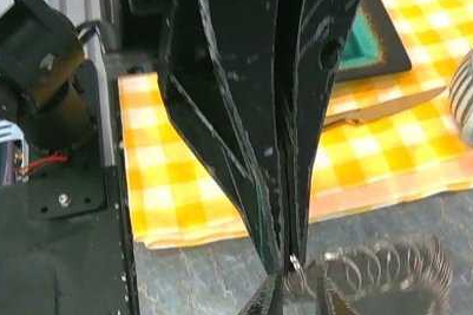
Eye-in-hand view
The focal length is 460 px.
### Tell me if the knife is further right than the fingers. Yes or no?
yes

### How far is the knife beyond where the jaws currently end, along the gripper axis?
roughly 32.0cm

